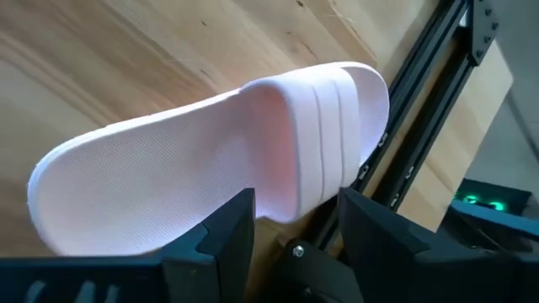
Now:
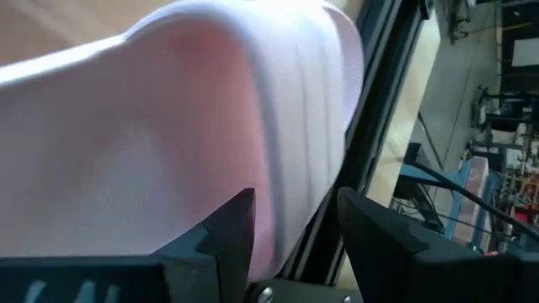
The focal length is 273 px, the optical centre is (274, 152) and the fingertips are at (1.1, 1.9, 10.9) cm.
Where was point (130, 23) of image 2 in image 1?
[244, 83]
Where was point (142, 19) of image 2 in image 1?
[246, 84]
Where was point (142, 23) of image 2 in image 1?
[245, 86]
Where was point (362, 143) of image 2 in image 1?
[398, 165]
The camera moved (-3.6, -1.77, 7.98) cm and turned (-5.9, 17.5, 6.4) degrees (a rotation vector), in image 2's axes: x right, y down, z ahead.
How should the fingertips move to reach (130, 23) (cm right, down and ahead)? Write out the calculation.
Match in image 1: (244, 83)
Lens distortion: small
Corrected for the turn = (244, 83) rotated by (5.9, -17.5, -6.4) degrees = (141, 53)
Disparity in y = 53 - 23 = 30 px
Pixels from centre = 53 - 152 = -99 px
Depth = (focal length * move down - pixels from centre * move ahead) / disparity = (273 * (-1.77) - (-99) * 7.98) / 30 = (-483.21 - (-790.02)) / 30 = 306.81 / 30 = 10.2 cm
Right of the camera = (x - centre x) * depth / focal length = (130 - 274) * 10.2 / 273 = -5.4 cm
Down from the camera = (y - centre y) * depth / focal length = (23 - 152) * 10.2 / 273 = -4.8 cm
From the fingertips = (right, down, depth) - fingertips = (-5.4, -4.8, 10.2) - (1.1, 1.9, 10.9) = (-6.5, -6.7, -0.7) cm
Between the fingers? no
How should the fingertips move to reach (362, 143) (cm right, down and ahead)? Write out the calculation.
Match in image 1: (398, 165)
Lens distortion: small
Corrected for the turn = (398, 165) rotated by (5.9, -17.5, -6.4) degrees = (307, 128)
Disparity in x = 307 - 362 = -55 px
Pixels from centre = 307 - 274 = 33 px
Depth = (focal length * move right - pixels from centre * move ahead) / disparity = (273 * (-3.6) - 33 * 7.98) / (-55) = (-982.8 - 263.34) / (-55) = -1246.14 / (-55) = 22.7 cm
Right of the camera = (x - centre x) * depth / focal length = (362 - 274) * 22.7 / 273 = 7.3 cm
Down from the camera = (y - centre y) * depth / focal length = (143 - 152) * 22.7 / 273 = -0.7 cm
From the fingertips = (right, down, depth) - fingertips = (7.3, -0.7, 22.7) - (1.1, 1.9, 10.9) = (6.2, -2.6, 11.8) cm
Between the fingers? no
